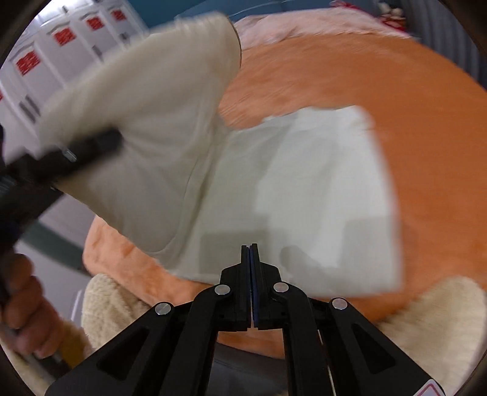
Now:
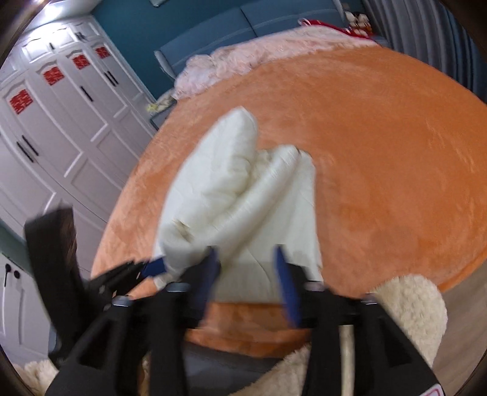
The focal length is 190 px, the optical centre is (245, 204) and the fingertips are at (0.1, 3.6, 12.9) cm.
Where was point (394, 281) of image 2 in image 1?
[449, 282]
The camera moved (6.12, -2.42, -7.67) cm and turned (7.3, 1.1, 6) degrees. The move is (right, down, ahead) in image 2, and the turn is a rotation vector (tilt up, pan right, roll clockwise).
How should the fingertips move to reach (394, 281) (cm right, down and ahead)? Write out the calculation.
In image 1: (449, 282)
Lens distortion: too large to triangulate
Depth ≈ 17.3 cm
Right of the camera ≈ 19.3 cm
Down from the camera ≈ 10.0 cm
From the fingertips = (right, down, depth) - fingertips = (19.3, 10.0, 17.3) - (0.1, 3.6, 12.9) = (19.2, 6.4, 4.4) cm
Is that point where the fingertips would close? no
